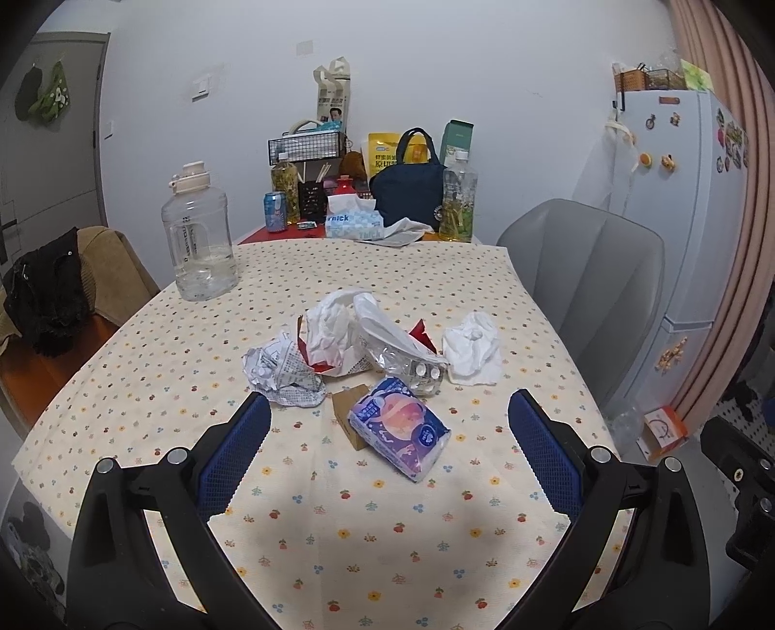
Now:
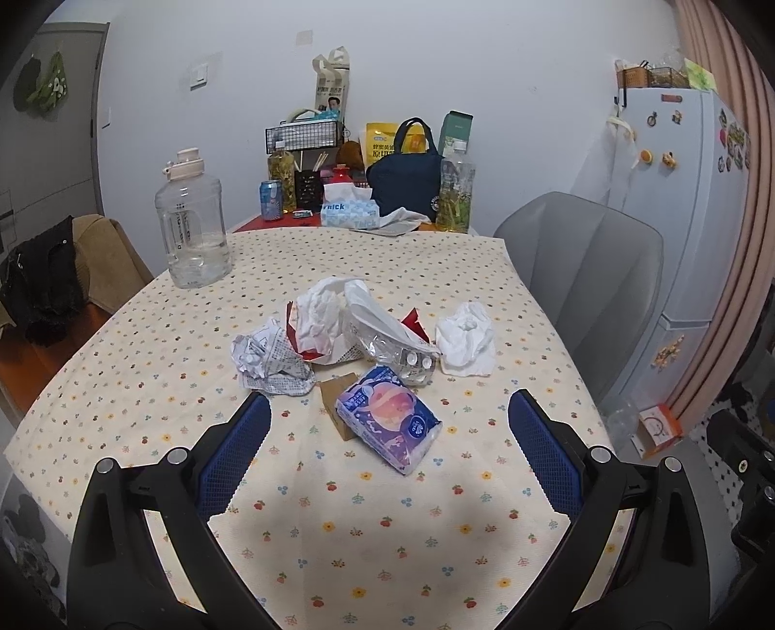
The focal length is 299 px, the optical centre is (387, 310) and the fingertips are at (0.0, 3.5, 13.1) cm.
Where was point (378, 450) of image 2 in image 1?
[390, 459]
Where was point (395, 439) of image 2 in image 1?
[406, 448]
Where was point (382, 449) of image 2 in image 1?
[394, 458]
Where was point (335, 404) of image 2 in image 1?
[347, 416]
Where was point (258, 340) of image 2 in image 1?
[270, 353]
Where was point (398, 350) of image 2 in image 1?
[407, 362]
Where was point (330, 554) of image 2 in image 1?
[345, 560]
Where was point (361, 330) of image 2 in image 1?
[370, 343]
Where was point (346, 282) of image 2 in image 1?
[354, 295]
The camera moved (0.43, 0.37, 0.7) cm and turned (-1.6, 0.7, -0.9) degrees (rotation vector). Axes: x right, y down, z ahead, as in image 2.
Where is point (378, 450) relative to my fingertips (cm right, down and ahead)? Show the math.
Match in image 1: (390, 459)
Lens distortion: small
Corrected for the turn = (390, 459) rotated by (1.6, -0.7, 0.9) degrees = (384, 449)
Parallax in x = 384 - 378 = 6 px, too small to triangulate
Depth ≈ 18.8 cm
Right of the camera ≈ -0.6 cm
Down from the camera ≈ 9.6 cm
Offset = (right, down, depth) - fingertips = (-0.6, 9.6, 18.8) - (0.0, 3.5, 13.1) = (-0.6, 6.1, 5.7) cm
Between the fingers? no
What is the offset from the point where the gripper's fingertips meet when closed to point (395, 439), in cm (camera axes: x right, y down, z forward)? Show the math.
Match in image 1: (406, 448)
Lens distortion: small
Corrected for the turn = (406, 448) rotated by (1.6, -0.7, 0.9) degrees = (400, 438)
Parallax in x = 400 - 395 = 5 px, too small to triangulate
Depth ≈ 19.0 cm
Right of the camera ≈ 0.5 cm
Down from the camera ≈ 8.8 cm
Offset = (right, down, depth) - fingertips = (0.5, 8.8, 19.0) - (0.0, 3.5, 13.1) = (0.5, 5.3, 5.9) cm
Between the fingers? no
